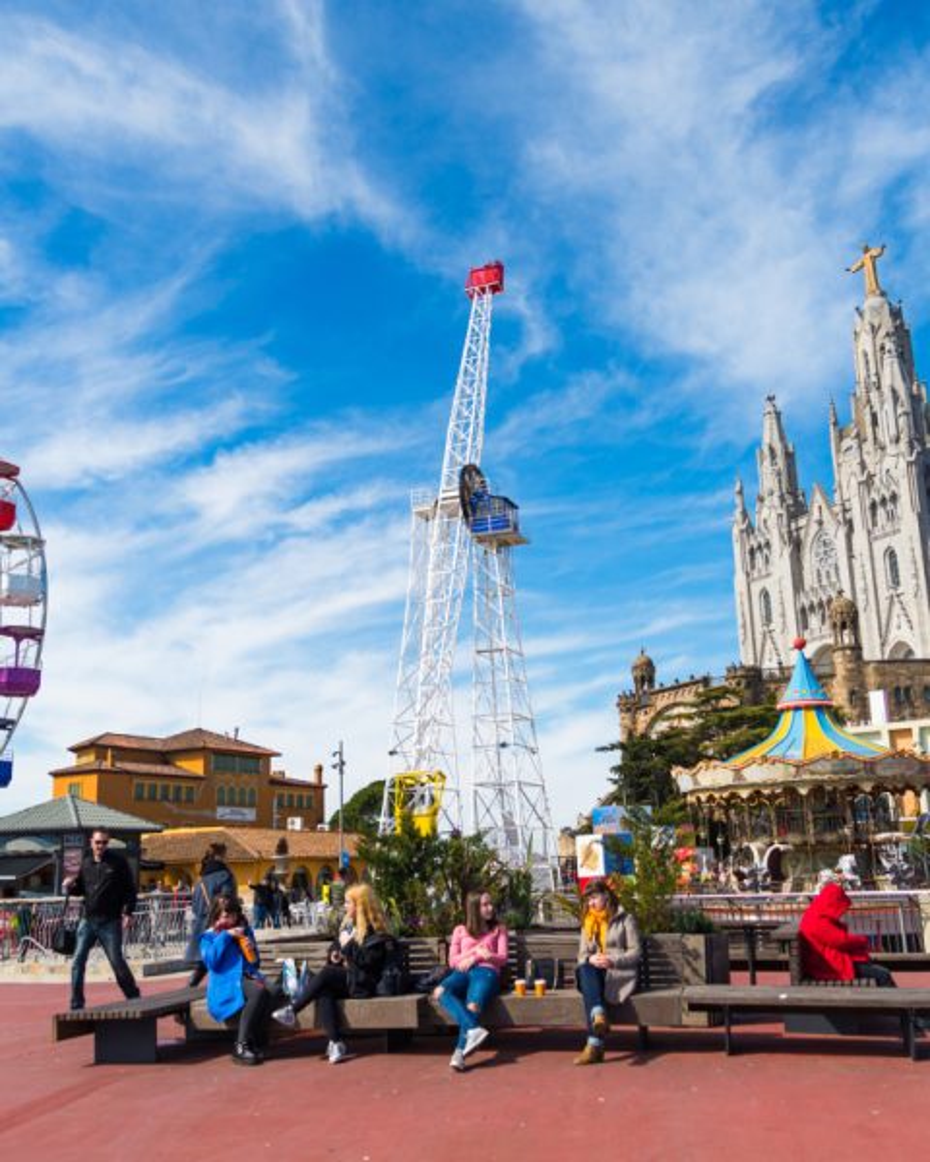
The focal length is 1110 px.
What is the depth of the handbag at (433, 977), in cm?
833.6
